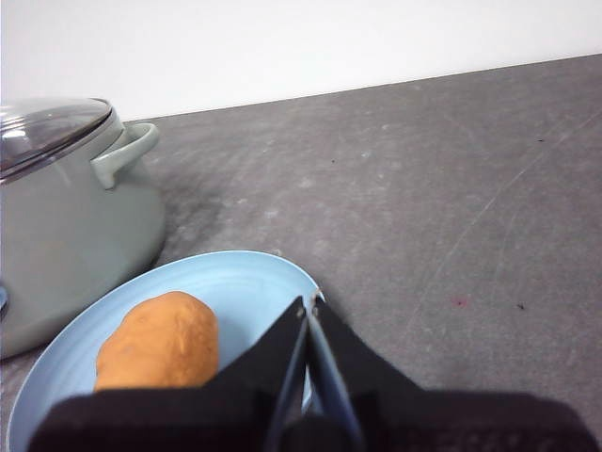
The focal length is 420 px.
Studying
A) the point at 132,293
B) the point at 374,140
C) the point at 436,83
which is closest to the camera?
the point at 132,293

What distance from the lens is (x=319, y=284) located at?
331 millimetres

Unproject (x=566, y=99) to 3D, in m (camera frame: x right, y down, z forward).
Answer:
(0.311, -0.151, 0.513)

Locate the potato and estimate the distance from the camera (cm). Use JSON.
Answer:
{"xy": [159, 345], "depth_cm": 23.0}

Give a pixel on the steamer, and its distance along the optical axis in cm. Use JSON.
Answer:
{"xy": [65, 227], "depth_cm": 30.3}

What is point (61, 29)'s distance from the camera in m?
0.801

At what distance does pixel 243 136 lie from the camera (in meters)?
0.663

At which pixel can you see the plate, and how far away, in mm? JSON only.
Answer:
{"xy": [236, 282], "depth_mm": 343}

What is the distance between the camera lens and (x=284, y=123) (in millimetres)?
668

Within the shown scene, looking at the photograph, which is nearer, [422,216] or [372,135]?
[422,216]

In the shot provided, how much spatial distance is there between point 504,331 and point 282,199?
26.9cm

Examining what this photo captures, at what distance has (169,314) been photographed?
24.8 cm

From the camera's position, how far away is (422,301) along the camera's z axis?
0.960ft

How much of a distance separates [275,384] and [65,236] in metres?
0.280

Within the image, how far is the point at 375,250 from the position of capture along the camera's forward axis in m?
0.351

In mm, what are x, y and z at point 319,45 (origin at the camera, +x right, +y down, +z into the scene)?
(18, -305, 726)

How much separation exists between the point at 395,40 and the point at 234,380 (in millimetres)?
711

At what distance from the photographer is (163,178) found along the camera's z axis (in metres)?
0.585

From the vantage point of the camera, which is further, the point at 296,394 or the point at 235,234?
the point at 235,234

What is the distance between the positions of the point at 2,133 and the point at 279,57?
47.4 cm
